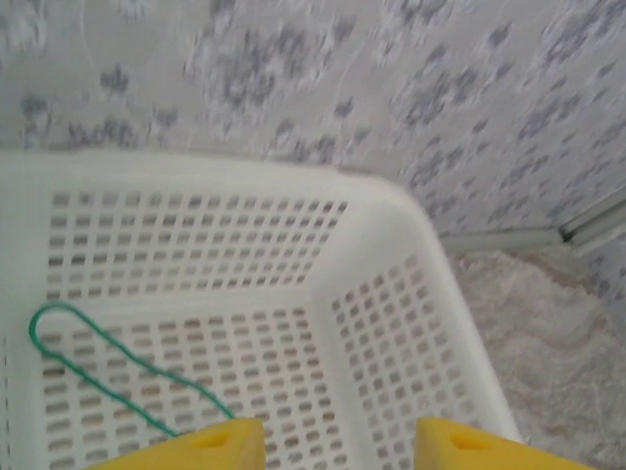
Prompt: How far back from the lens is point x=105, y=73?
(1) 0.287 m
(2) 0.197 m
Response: (2)

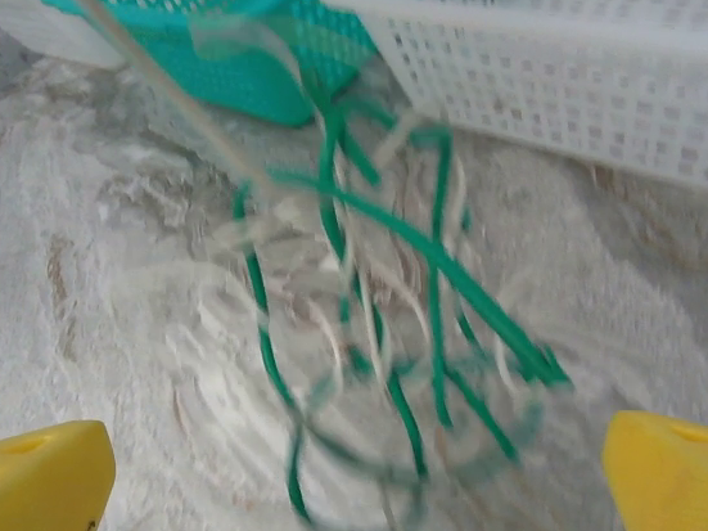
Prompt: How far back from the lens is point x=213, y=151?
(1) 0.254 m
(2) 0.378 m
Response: (2)

